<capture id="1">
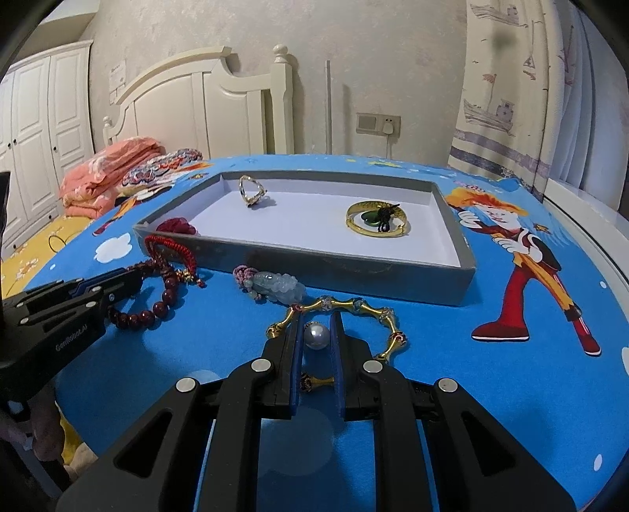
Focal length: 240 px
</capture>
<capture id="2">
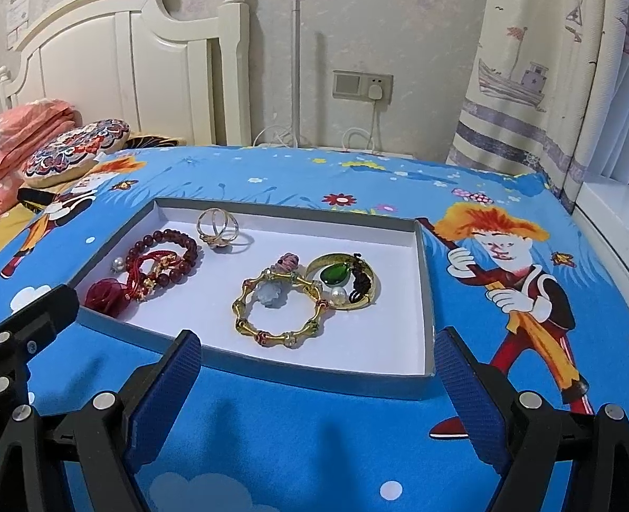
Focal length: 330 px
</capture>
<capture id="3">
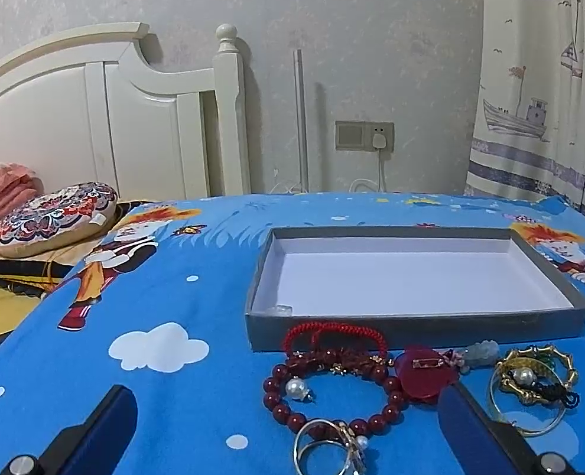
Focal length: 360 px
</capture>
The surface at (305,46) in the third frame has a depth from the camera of 97 cm.
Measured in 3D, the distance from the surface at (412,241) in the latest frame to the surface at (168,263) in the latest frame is 28 cm.
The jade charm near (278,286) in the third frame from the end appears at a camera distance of 14 cm.
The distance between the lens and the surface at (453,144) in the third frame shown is 104 cm.
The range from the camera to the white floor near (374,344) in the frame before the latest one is 23 cm.
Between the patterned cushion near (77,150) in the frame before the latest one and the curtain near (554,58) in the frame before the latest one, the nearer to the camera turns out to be the curtain.
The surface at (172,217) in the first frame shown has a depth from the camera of 24 cm.
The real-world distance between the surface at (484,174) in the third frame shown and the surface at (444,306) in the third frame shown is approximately 62 cm.
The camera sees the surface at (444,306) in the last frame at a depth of 30 cm.
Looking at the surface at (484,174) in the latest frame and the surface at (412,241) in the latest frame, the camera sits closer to the surface at (412,241) in the latest frame.
